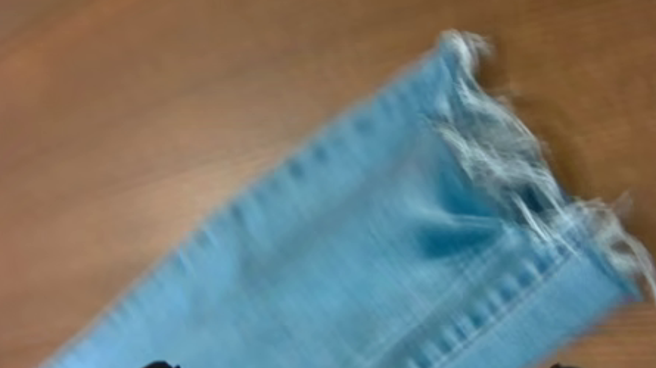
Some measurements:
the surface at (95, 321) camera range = 32.1 centimetres
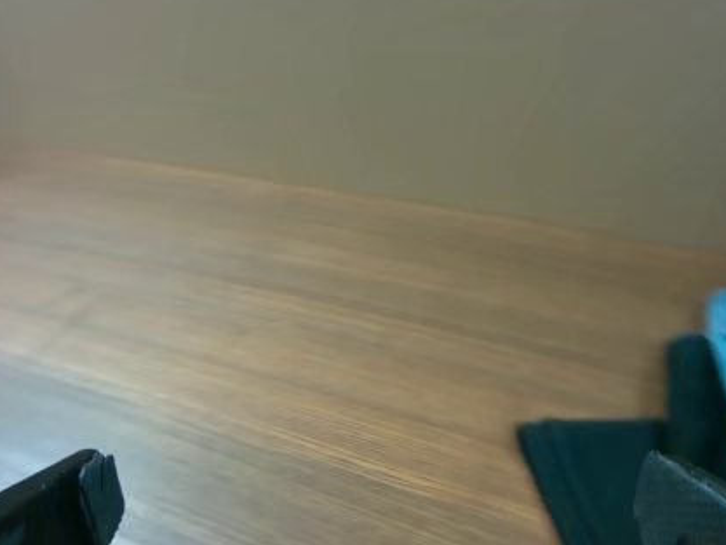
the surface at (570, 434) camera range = 32.6 centimetres
